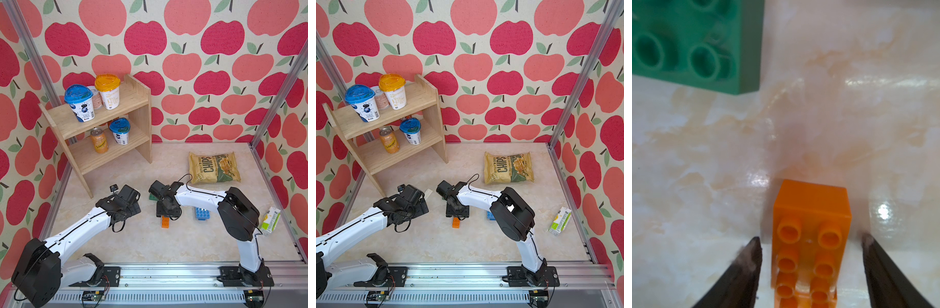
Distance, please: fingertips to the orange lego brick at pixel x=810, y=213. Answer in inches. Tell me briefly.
Distance is 1.6 inches.
